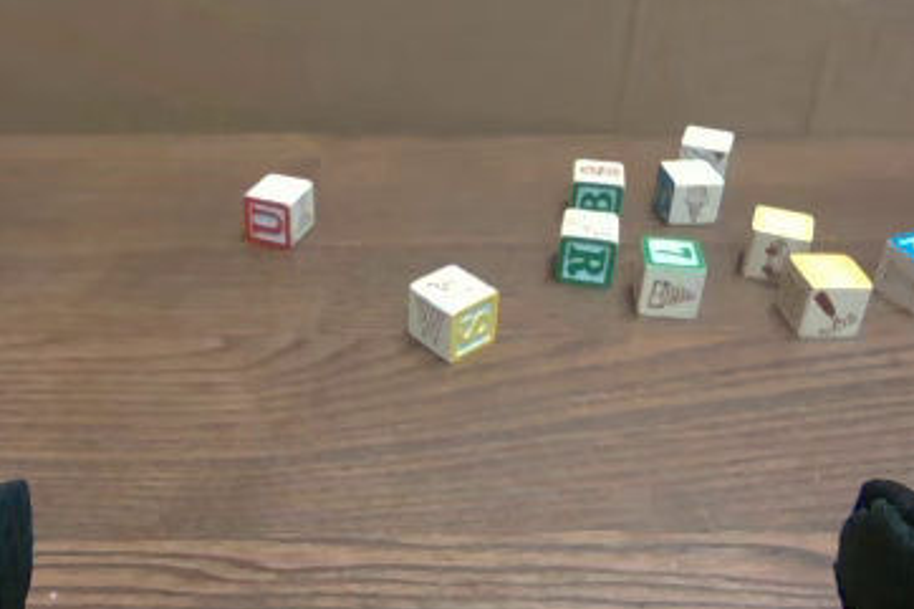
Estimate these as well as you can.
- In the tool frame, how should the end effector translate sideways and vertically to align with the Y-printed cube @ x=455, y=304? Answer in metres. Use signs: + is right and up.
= [+0.023, -0.123]
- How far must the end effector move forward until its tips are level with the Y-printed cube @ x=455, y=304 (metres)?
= 0.255
